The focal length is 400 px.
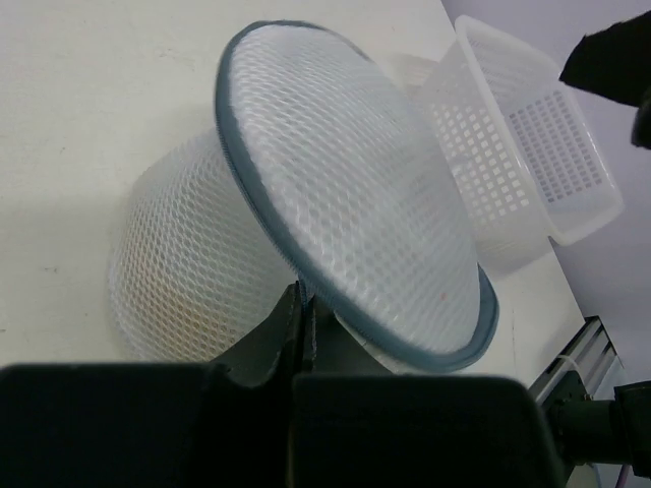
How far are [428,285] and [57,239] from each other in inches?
7.62

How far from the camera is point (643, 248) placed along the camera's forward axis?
60.2 centimetres

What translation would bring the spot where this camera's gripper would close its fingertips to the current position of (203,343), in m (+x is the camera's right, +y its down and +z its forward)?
(-0.044, 0.023, 0.016)

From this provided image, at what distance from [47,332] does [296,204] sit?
0.163 meters

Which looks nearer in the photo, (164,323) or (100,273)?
(164,323)

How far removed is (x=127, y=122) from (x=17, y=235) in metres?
0.099

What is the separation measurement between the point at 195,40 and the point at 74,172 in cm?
15.7

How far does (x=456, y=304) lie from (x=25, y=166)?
0.756ft

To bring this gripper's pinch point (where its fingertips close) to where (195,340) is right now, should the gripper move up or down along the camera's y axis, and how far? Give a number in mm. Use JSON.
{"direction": "down", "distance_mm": 22}

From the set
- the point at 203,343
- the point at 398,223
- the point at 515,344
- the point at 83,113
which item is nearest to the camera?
the point at 398,223

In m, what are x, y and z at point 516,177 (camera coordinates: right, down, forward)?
(0.190, -0.068, 0.391)

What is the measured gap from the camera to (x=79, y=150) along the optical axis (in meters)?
0.233

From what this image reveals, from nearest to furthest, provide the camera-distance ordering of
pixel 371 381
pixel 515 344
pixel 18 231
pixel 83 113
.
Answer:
pixel 371 381, pixel 18 231, pixel 83 113, pixel 515 344

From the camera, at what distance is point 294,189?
0.376ft

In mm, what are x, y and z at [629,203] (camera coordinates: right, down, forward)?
(469, -66, 604)

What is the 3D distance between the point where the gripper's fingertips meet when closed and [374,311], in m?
0.040

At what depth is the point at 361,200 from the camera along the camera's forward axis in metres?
0.131

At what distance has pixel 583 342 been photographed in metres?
0.592

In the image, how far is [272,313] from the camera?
11.3 cm

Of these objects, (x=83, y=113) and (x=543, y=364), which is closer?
(x=83, y=113)

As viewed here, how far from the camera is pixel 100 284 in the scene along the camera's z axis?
0.216 metres

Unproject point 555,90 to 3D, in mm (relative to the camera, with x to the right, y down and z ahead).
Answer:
(366, -246, 621)

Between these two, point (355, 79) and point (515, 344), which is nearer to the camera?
point (355, 79)

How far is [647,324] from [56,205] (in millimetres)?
781

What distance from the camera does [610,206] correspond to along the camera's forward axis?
0.585 meters

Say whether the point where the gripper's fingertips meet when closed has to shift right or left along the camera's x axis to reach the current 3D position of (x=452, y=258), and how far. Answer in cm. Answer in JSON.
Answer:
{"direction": "right", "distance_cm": 5.8}

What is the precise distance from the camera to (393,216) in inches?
5.53
